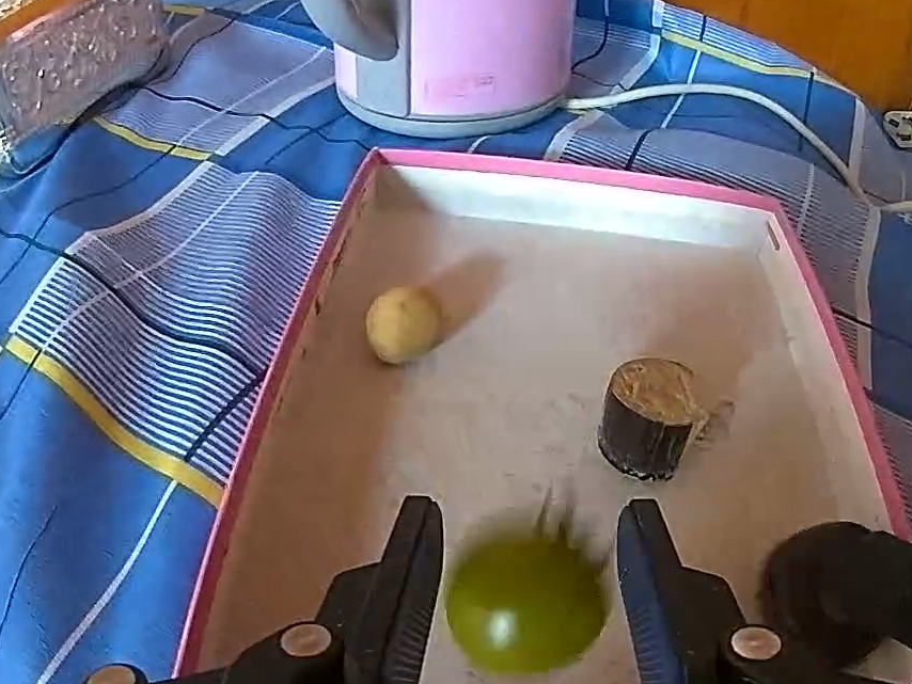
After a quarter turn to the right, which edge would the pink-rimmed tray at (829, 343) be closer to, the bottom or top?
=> bottom
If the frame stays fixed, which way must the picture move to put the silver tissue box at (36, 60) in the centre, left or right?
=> right
